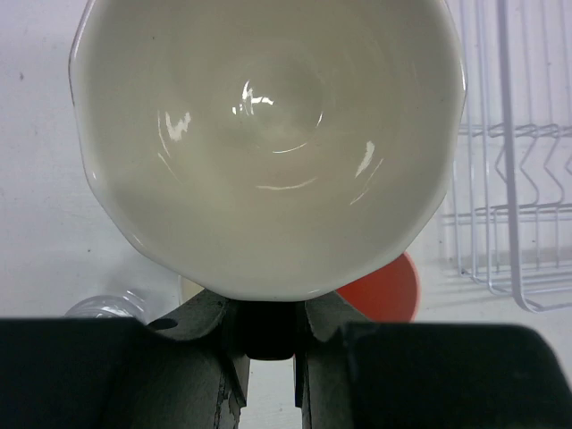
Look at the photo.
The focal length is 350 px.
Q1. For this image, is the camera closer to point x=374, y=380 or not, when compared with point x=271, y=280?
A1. yes

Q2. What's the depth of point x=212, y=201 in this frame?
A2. Maybe 0.106 m.

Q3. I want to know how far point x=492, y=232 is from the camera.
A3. 0.428 m, roughly.

